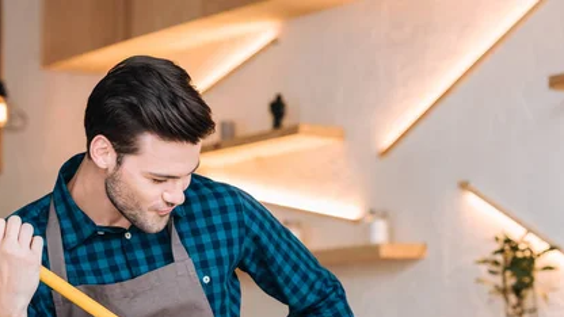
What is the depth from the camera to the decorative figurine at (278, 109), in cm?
411.7
